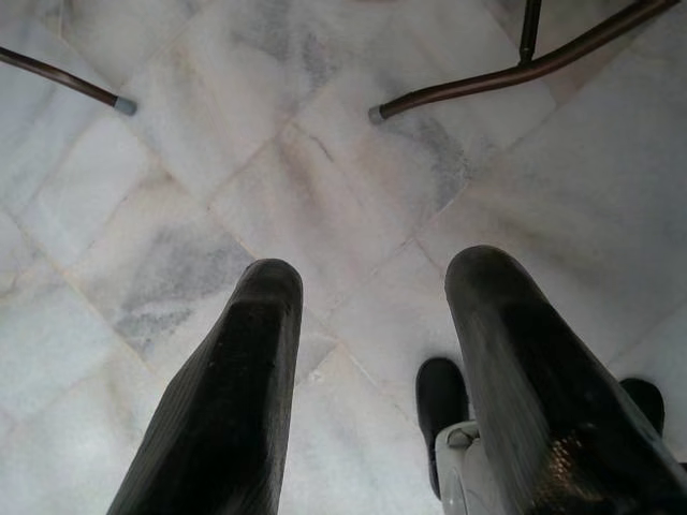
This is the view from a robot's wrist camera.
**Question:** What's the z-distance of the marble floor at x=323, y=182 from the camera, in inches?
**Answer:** It's roughly 27.0 inches from the lens.

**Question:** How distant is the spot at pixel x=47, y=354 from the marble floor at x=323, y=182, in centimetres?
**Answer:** Roughly 52.9 centimetres in a straight line.

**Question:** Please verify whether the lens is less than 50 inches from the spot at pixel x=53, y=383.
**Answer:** yes

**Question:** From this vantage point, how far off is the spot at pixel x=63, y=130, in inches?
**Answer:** Somewhere near 29.9 inches.

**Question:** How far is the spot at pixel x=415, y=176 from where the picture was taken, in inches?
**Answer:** It's roughly 26.3 inches from the lens.

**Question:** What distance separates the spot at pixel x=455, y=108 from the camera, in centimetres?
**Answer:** I'd estimate 67.4 centimetres.

